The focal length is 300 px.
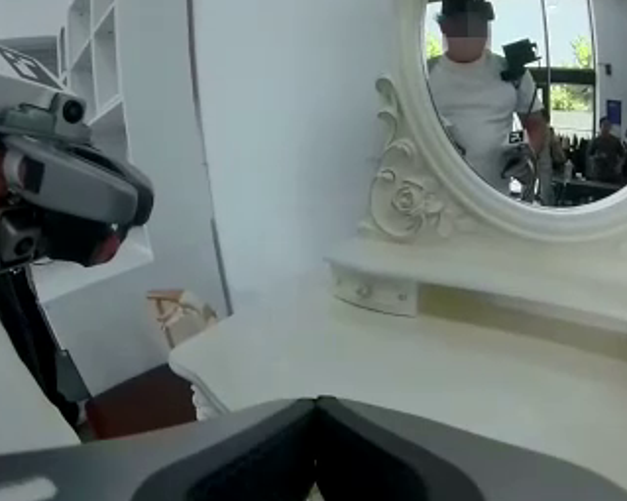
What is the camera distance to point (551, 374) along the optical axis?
32.5cm

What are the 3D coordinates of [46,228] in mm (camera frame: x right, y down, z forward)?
(-191, -17, 171)

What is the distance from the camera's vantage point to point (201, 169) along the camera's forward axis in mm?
1001

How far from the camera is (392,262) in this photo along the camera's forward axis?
0.514 meters

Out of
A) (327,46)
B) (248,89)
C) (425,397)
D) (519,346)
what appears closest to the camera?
(425,397)

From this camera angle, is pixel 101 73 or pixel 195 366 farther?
pixel 101 73

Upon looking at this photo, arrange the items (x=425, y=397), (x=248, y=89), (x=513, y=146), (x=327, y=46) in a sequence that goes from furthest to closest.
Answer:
1. (x=248, y=89)
2. (x=327, y=46)
3. (x=513, y=146)
4. (x=425, y=397)

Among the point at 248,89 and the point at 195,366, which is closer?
the point at 195,366

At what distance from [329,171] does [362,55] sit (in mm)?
275

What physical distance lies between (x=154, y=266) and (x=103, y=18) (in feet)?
2.847

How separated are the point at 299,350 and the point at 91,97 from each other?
1515 mm

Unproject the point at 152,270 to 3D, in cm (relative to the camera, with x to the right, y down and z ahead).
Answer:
(-53.2, 6.2, 91.2)

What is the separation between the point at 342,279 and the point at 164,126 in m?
0.768

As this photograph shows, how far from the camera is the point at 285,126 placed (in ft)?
2.481

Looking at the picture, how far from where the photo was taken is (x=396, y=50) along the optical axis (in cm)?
47.6

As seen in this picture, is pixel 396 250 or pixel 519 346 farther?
pixel 396 250

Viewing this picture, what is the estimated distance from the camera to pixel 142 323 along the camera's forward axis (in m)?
0.903

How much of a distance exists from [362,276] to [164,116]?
0.812m

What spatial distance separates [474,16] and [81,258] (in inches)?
25.70

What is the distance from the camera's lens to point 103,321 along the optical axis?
31.46 inches

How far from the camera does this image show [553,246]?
1.367ft

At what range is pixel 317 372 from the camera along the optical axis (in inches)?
15.58

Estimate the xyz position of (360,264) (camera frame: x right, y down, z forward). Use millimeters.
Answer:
(84, 24, 524)
